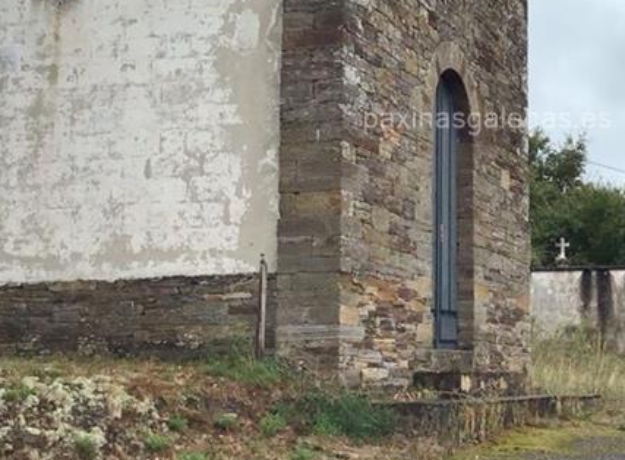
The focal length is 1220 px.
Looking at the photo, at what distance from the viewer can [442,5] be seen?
539 inches

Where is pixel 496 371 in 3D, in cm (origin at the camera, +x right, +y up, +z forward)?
(207, -159, 1378)

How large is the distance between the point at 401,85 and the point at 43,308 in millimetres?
4086

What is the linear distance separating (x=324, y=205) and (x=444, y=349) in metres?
3.15

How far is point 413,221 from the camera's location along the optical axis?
41.3 feet

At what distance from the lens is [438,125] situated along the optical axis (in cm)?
1387

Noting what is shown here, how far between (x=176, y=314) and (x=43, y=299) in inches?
56.0

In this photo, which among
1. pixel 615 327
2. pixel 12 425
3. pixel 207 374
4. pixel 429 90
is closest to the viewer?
pixel 12 425

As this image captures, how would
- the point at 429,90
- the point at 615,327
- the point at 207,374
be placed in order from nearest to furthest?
1. the point at 207,374
2. the point at 429,90
3. the point at 615,327

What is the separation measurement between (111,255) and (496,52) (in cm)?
583

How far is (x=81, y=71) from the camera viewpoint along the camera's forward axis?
489 inches

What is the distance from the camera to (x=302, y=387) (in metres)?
10.8

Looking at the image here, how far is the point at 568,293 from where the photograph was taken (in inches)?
1201

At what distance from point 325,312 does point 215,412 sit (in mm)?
1545

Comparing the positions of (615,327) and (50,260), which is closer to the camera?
(50,260)

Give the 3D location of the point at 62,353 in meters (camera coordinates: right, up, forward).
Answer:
(-2.29, -1.13, 11.96)

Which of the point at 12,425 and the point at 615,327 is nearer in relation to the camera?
the point at 12,425

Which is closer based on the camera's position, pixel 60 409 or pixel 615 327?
pixel 60 409

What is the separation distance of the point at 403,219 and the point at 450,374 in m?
1.62

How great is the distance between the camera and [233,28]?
11.8 meters

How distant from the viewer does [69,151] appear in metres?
12.4

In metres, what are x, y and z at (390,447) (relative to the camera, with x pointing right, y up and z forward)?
(0.67, -1.82, 10.52)

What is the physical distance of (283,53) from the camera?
37.7 ft
